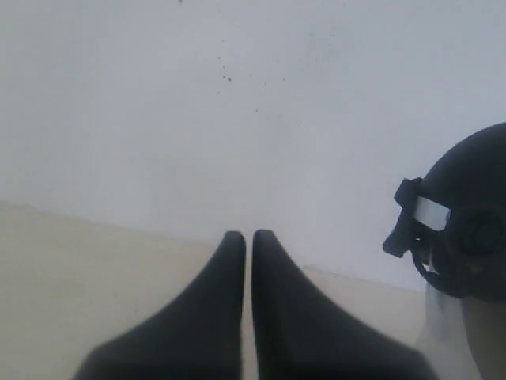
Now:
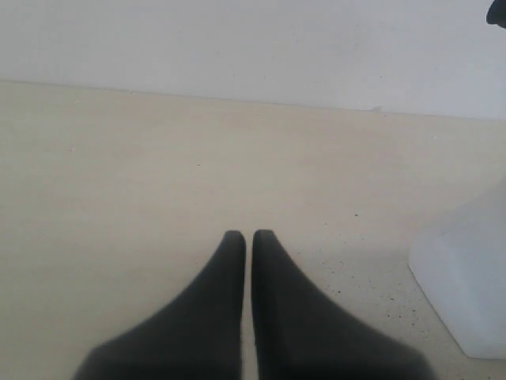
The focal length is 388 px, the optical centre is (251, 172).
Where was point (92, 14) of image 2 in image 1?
[74, 156]
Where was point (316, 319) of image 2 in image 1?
on the gripper
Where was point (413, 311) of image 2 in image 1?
out of view
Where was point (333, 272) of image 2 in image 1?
out of view
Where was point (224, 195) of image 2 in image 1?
hidden
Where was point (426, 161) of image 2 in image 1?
hidden
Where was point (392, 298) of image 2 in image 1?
out of view
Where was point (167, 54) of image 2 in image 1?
[134, 196]
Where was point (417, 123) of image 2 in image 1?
[349, 286]
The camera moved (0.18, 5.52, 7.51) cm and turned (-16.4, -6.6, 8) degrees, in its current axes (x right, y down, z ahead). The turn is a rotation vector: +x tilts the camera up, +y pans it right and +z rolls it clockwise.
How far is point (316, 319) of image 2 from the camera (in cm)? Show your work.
Same point in image 1: it moves with the camera, so can't triangulate
Depth by eye ≈ 6.8 cm
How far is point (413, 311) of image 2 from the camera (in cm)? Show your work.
Same point in image 1: out of view, so can't triangulate
Depth by eye ≈ 34.7 cm
